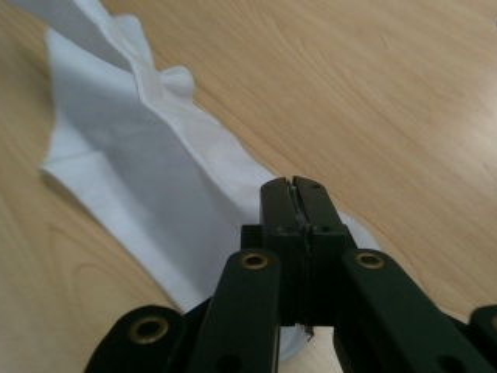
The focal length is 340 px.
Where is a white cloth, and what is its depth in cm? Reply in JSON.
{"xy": [157, 168], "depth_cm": 18.1}
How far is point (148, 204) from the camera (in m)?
0.186
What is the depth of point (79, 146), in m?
0.197
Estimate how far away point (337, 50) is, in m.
0.280
